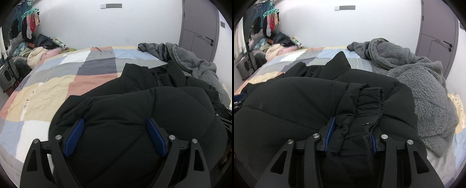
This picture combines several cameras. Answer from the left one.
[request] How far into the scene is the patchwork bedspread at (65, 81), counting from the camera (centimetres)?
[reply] Roughly 32.4 centimetres from the viewpoint.
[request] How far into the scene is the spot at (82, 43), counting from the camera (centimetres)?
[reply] Roughly 126.8 centimetres from the viewpoint.
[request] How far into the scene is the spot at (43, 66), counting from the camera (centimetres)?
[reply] Roughly 46.6 centimetres from the viewpoint.
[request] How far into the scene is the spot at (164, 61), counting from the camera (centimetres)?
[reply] Roughly 44.0 centimetres from the viewpoint.
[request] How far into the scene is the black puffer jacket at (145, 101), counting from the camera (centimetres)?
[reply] Roughly 12.3 centimetres from the viewpoint.
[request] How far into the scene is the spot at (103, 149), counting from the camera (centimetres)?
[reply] Roughly 8.3 centimetres from the viewpoint.
